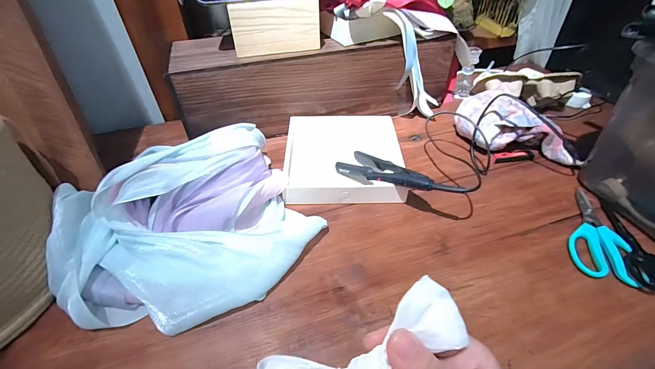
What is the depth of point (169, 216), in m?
0.390
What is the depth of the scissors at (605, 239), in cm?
46.3
